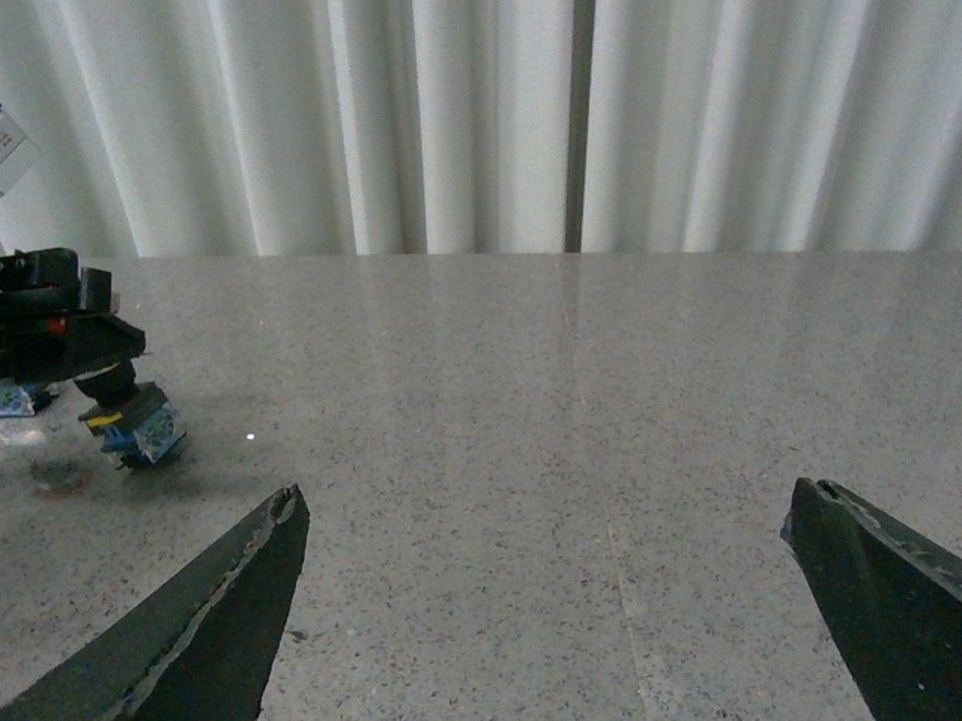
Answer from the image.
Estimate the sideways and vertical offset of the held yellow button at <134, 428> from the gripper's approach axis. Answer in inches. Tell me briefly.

Go 7.8 inches left and 4.8 inches down.

